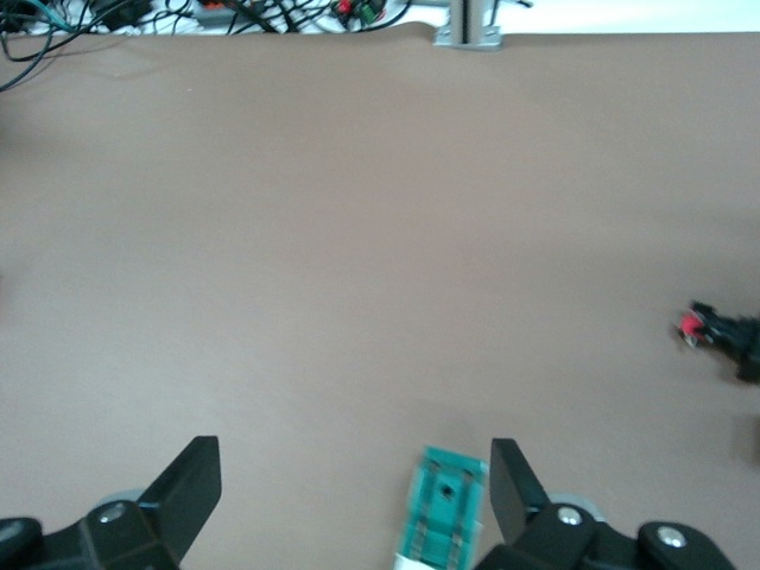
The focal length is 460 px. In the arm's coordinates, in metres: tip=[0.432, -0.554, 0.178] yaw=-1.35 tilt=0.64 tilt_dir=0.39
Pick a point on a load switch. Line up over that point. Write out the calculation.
Load switch: at (445, 512)
Spot straight below the gripper: (404, 513)
Error right in the image ≈ 0.029 m
Error up in the image ≈ -0.003 m
Image right, in the arm's axes = (cos(yaw), sin(yaw)) = (cos(-1.35), sin(-1.35)) = (0.219, -0.976)
Image up, in the arm's axes = (-sin(yaw), cos(yaw)) = (0.976, 0.219)
Move = error right × image right + error up × image up = 0.029 × (0.219, -0.976) + (-0.003) × (0.976, 0.219) = (0.003, -0.029) m
Goal = tip + move = (0.432, -0.554) + (0.003, -0.029) = (0.435, -0.583) m
Length of the move = √(0.003² + (-0.029)²) = 0.029 m
Lined up before moving (within 0.02 m)? 0.029 ≥ 0.02, so no
